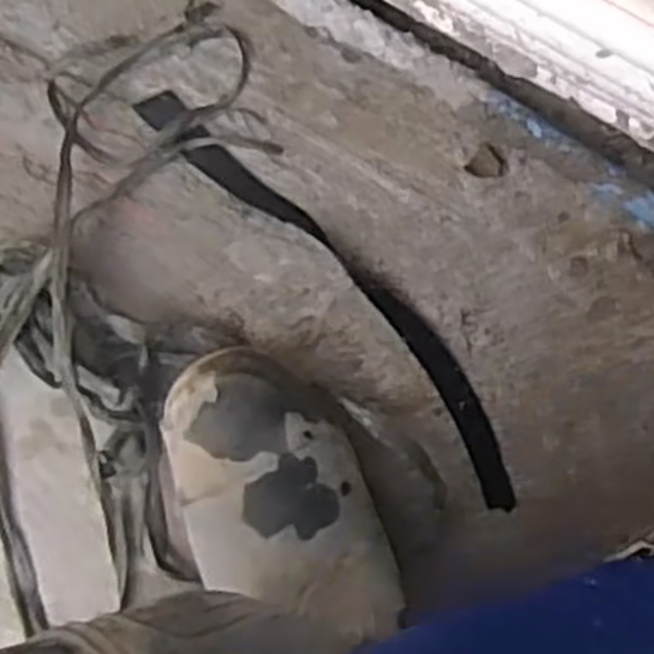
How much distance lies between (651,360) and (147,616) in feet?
1.089

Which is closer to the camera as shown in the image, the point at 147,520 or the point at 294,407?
the point at 294,407

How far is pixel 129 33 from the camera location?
65.7cm

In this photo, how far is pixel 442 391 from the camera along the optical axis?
2.114ft

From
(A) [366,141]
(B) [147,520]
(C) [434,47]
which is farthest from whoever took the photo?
(B) [147,520]

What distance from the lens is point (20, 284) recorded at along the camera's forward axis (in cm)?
68.4

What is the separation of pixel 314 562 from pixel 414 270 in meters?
0.191

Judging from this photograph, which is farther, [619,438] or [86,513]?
[86,513]

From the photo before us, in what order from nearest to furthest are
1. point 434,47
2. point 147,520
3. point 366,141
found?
point 434,47 → point 366,141 → point 147,520

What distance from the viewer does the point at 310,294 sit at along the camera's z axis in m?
0.651

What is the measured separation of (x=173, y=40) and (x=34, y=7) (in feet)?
0.314

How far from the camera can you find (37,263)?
67.0cm

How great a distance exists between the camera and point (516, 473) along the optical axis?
25.28 inches

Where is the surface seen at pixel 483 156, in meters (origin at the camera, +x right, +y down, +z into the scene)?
(0.101, -0.110, 0.615)

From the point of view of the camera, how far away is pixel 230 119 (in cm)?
65.0

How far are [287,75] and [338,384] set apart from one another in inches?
8.02

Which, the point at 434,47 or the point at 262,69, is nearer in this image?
the point at 434,47

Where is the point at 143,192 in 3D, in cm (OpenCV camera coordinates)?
(-11.7, -8.9, 67.0)

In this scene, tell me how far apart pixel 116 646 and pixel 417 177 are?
32.5 cm

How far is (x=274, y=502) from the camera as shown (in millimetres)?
608

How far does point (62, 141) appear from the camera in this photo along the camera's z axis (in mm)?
656

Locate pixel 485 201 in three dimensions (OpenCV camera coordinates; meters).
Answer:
(0.102, -0.081, 0.618)
